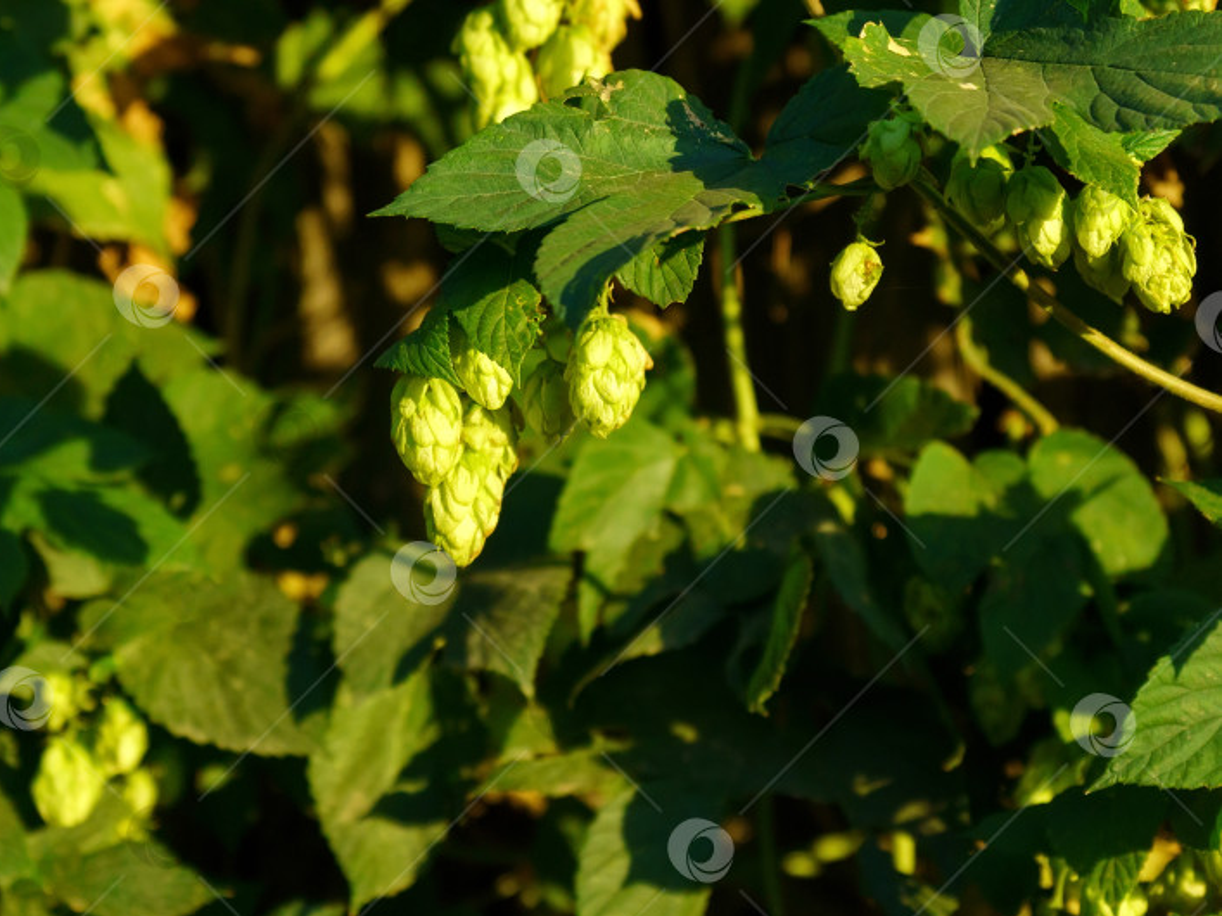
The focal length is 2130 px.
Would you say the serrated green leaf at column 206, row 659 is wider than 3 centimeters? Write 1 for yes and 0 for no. 1
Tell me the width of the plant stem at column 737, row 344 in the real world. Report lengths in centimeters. The plant stem at column 737, row 344: about 0.6 centimeters.
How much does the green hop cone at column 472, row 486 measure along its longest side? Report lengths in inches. Around 1.5 inches, longest side.
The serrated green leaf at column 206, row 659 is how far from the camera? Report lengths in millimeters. Maybe 672 millimeters.
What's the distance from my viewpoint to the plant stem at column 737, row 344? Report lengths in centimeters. I'd say 69.2 centimeters.
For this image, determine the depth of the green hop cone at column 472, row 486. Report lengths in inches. Roughly 20.2 inches.
